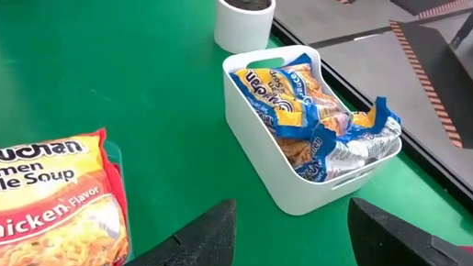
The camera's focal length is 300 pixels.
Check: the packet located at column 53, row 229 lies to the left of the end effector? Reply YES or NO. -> YES
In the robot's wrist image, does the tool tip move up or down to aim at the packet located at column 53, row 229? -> down
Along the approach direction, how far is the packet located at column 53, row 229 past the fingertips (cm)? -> 6.2 cm
